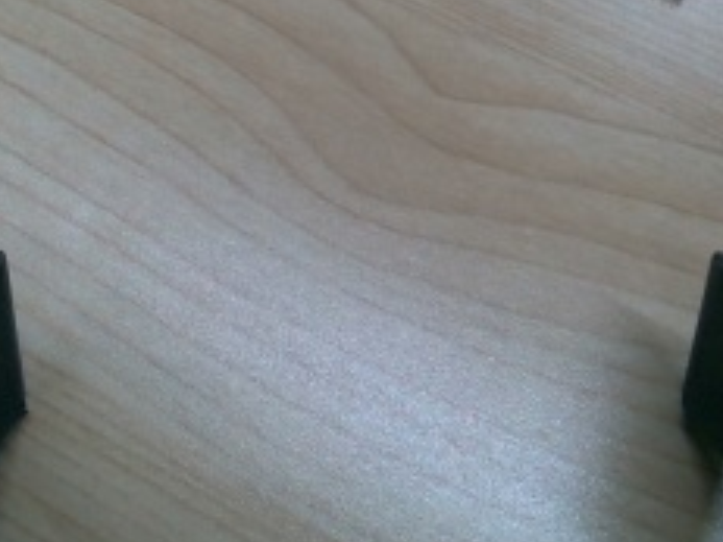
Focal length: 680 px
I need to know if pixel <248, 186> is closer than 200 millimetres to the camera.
Yes.
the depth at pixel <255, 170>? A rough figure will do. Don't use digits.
One hundred eleven millimetres.
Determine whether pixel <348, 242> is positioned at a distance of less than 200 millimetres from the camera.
Yes.
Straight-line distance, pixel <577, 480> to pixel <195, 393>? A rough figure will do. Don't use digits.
Fifty-four millimetres.
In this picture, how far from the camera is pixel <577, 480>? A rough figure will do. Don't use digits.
Ninety-seven millimetres.
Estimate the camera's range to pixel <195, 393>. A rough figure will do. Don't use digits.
Ninety-six millimetres.
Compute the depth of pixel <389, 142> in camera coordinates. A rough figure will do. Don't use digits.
One hundred sixteen millimetres.
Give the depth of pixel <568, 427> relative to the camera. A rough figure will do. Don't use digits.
One hundred millimetres.
